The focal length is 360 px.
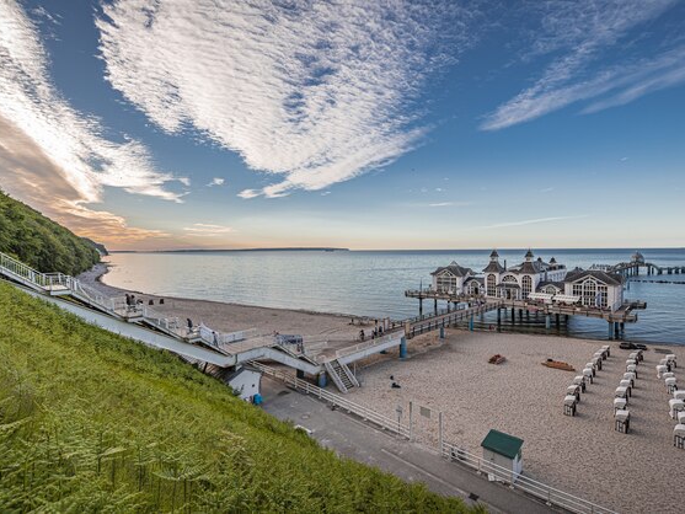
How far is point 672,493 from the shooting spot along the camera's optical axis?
13239 mm

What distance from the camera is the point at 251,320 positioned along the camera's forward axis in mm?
49838

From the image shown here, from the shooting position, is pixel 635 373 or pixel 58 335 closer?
pixel 58 335

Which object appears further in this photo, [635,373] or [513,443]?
[635,373]

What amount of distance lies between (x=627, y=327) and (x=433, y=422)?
41524 millimetres

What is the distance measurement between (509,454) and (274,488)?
1133 cm

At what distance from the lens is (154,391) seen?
9790 mm

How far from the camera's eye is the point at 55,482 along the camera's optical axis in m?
3.51

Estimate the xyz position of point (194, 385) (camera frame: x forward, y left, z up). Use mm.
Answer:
(14013, 5738, -5022)

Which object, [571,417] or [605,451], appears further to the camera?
[571,417]

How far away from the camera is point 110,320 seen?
17304mm

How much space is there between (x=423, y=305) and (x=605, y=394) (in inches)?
1741

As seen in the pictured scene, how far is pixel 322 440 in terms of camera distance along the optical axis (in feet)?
49.8

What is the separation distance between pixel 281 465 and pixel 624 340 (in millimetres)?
47527

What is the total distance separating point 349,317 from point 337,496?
46575 mm

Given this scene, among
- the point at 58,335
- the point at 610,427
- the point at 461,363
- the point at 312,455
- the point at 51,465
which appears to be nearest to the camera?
the point at 51,465

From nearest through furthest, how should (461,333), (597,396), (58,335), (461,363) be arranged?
(58,335), (597,396), (461,363), (461,333)

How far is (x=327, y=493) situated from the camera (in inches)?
240

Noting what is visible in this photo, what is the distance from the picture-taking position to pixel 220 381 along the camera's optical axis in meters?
18.4

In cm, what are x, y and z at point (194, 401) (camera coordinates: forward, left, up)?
(1116, 457, -450)

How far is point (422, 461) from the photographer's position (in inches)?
537

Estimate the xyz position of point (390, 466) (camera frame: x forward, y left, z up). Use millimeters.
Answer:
(13231, -1761, -7718)

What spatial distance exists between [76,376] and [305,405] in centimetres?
1281
